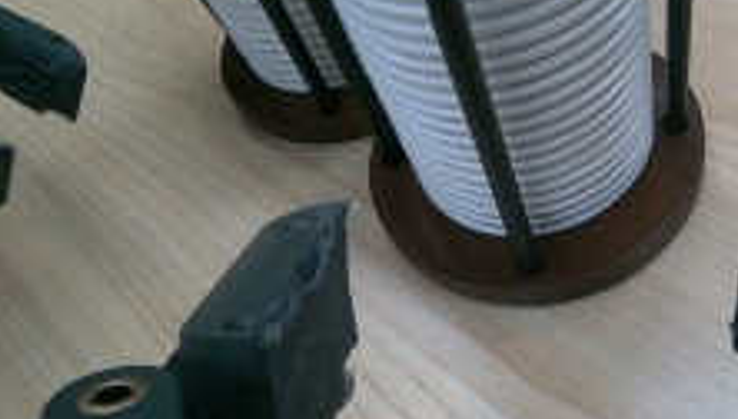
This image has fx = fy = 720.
Query: Checking: how far is the spot at (530, 187) from my camera right now? Tell me briefly.
Result: The spot at (530, 187) is at a depth of 190 mm.
Query: Checking: how far is the spot at (207, 58) from my camera right now? Tell me briefly.
Result: The spot at (207, 58) is at a depth of 329 mm.
Query: Checking: how far is the spot at (161, 167) from my camera right now? Tell me briefly.
Result: The spot at (161, 167) is at a depth of 296 mm.
Query: Checking: how far is the spot at (570, 194) from my camera right now? Tell me briefly.
Result: The spot at (570, 194) is at a depth of 192 mm.
Query: Checking: how far is the spot at (546, 244) from my camera right now? Tell me briefly.
Result: The spot at (546, 244) is at a depth of 202 mm.
Query: Checking: how far is the spot at (81, 284) from my camera right now? Tell me briefly.
Result: The spot at (81, 284) is at a depth of 274 mm.
